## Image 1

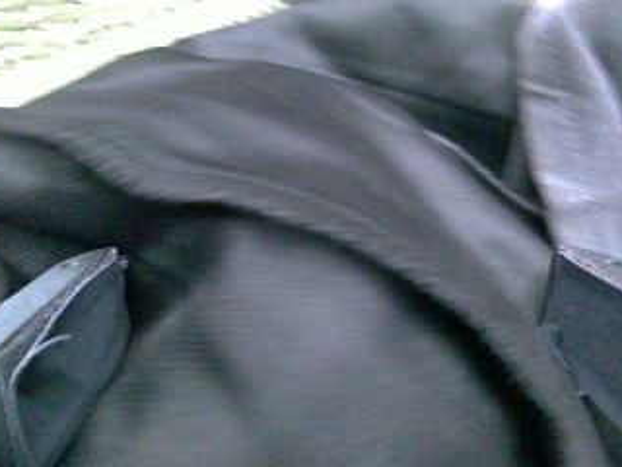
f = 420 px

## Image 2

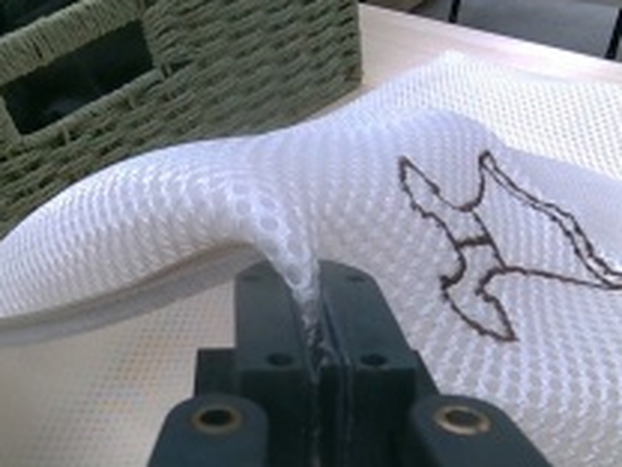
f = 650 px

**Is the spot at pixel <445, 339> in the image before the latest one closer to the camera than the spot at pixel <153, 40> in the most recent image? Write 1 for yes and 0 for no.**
1

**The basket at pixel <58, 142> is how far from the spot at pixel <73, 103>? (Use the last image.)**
28mm

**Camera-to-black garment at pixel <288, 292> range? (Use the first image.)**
89mm

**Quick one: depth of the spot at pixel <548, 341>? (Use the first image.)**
85mm

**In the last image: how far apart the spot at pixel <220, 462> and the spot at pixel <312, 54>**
375mm

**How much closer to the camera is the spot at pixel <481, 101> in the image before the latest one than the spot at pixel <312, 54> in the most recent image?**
242mm

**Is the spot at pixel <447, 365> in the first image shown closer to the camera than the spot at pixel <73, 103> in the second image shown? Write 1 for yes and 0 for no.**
1

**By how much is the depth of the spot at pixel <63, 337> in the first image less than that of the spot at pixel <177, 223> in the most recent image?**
75mm

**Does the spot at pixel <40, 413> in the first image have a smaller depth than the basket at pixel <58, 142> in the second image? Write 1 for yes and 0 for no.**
1

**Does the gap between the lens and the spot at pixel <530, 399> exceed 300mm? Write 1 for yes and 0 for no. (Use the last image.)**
0

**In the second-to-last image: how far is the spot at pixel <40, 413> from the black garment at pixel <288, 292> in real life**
48mm

